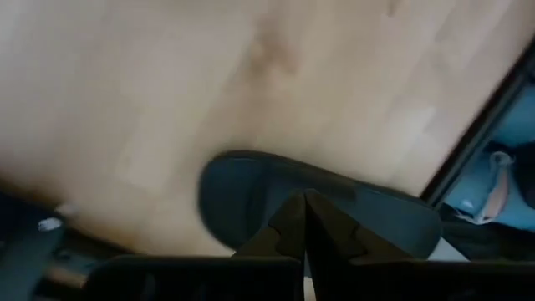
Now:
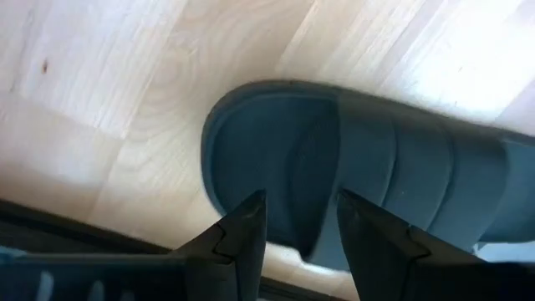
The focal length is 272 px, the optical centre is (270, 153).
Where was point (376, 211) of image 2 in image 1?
on the gripper
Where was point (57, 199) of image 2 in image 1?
[117, 232]
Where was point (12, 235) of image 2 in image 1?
[95, 252]
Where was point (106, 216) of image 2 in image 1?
[143, 244]
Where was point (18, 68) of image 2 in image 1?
[111, 160]
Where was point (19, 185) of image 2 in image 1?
[98, 224]
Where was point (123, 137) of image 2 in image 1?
[158, 194]
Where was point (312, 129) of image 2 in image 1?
[264, 187]
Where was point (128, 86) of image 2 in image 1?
[164, 167]
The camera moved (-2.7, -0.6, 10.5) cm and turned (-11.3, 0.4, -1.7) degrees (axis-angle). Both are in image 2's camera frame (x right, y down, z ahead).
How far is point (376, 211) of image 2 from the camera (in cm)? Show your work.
Same point in image 1: it moves with the camera, so can't triangulate
Depth ≈ 8.3 cm
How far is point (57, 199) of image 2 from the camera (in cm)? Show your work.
Same point in image 1: (117, 232)
Lens distortion: small
Without the rotation = (117, 232) rotated by (11.3, -0.4, 1.7) degrees = (118, 172)
Parallax in x = 118 - 57 = 61 px
Pixels from centre = 118 - 270 = -152 px
Depth = (focal length * move right - pixels from centre * move ahead) / parallax = (272 * (-2.7) - (-152) * 10.5) / 61 = (-734.4 - (-1596)) / 61 = 861.6 / 61 = 14.1 cm
